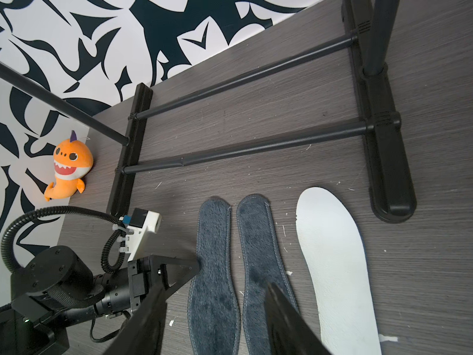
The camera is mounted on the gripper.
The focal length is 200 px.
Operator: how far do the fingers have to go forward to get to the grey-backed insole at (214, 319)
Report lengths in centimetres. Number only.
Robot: 12.8
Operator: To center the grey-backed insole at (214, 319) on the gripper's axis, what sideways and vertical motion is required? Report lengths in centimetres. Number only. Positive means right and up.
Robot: [-0.8, -24.2]
